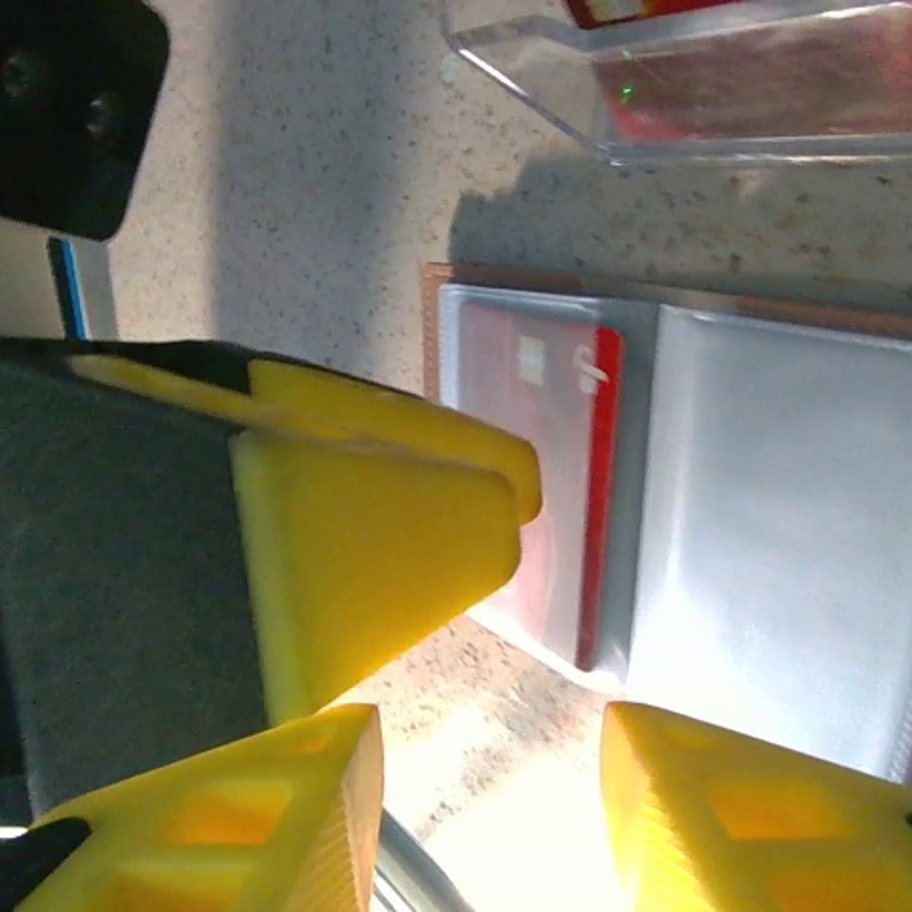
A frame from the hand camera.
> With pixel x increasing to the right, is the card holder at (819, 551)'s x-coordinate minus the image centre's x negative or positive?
positive
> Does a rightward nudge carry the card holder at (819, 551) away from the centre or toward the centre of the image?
away from the centre
